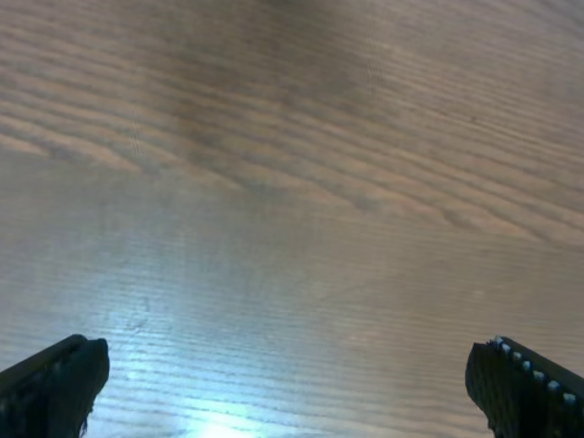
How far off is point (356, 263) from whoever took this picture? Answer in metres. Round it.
About 0.32 m.

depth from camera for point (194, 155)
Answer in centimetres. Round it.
29 cm, roughly.

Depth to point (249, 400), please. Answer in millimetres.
Point (249, 400) sits about 300 mm away.

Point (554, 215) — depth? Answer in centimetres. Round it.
It's about 36 cm away.

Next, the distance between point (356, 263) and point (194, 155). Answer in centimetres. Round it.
roughly 15 cm

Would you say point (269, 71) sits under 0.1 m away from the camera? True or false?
False.

